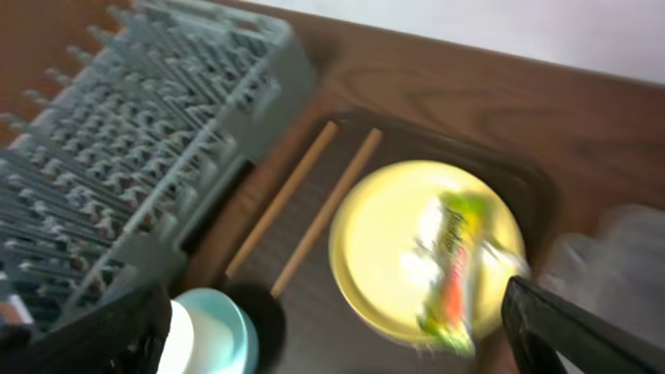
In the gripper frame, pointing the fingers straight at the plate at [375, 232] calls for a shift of 5.0 cm right and 13.3 cm down.
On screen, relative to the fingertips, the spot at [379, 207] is higher.
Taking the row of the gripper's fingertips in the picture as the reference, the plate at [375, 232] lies above it.
